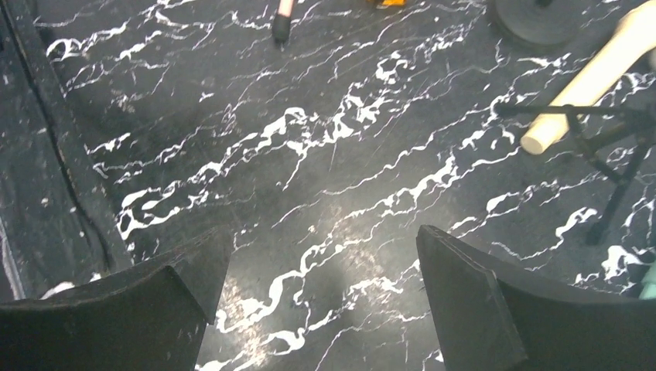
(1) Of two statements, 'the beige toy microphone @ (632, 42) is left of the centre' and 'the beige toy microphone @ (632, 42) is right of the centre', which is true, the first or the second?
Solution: The second.
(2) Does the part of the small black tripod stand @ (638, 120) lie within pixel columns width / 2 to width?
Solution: Yes.
